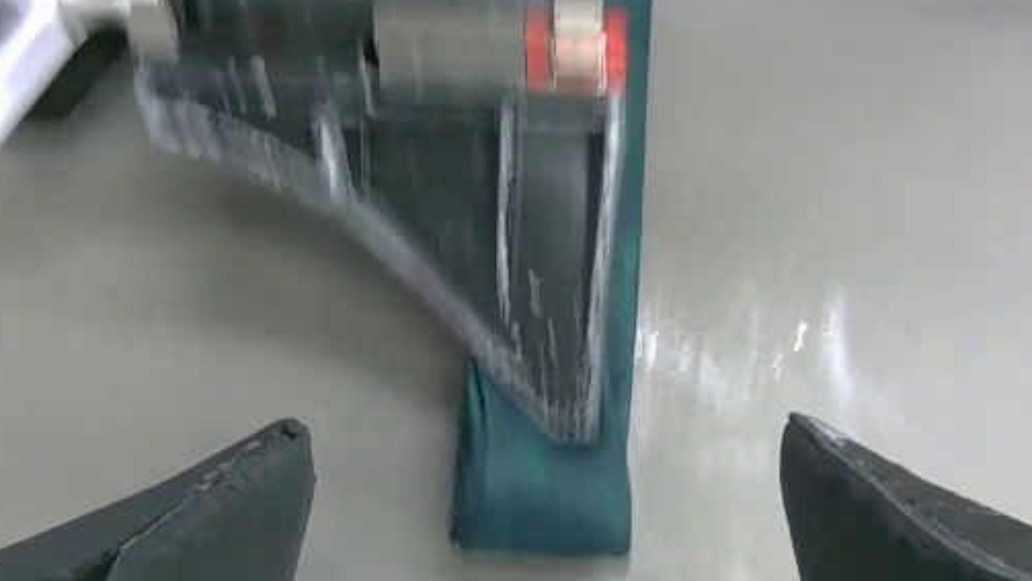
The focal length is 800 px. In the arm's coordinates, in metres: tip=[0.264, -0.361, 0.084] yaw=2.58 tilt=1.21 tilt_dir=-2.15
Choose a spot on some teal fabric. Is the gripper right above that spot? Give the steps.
Teal fabric: at (530, 493)
Where the gripper would land: (535, 475)
Error right in the picture ≈ -0.001 m
Error up in the picture ≈ -0.004 m
Picture right, in the arm's axes = (cos(yaw), sin(yaw)) = (cos(2.58), sin(2.58)) = (-0.846, 0.533)
Picture up, in the arm's axes = (-sin(yaw), cos(yaw)) = (-0.533, -0.846)
Move = error right · picture right + error up · picture up = -0.001 · (-0.846, 0.533) + (-0.004) · (-0.533, -0.846) = (0.003, 0.003) m
New position = tip + move = (0.264, -0.361) + (0.003, 0.003) = (0.267, -0.358) m
Length of the move = √(0.003² + 0.003²) = 0.004 m
Lined up (within 0.02 m)? 0.004 < 0.02, so yes
